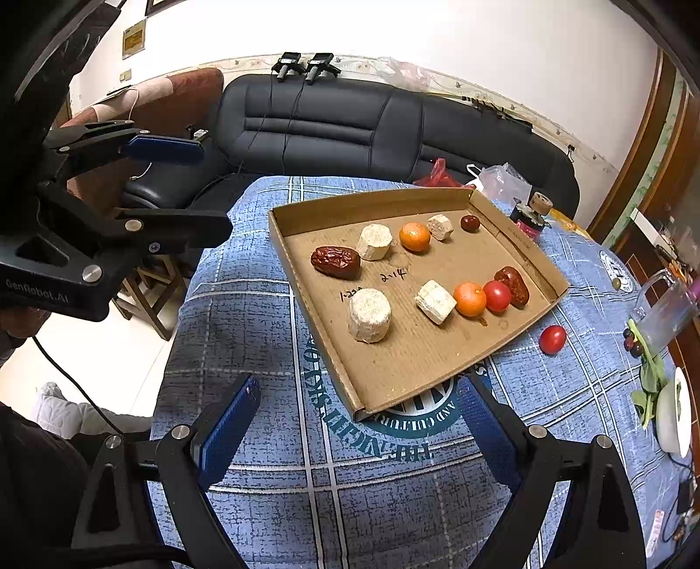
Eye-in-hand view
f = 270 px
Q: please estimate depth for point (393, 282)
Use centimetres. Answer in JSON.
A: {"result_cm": 25.5}
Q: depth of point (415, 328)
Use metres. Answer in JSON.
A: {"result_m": 0.227}
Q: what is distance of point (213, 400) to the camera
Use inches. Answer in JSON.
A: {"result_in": 6.2}
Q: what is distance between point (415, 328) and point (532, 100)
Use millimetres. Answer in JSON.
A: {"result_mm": 1471}
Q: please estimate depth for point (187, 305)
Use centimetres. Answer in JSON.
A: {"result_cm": 20.5}
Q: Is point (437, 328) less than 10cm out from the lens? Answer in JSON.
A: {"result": false}
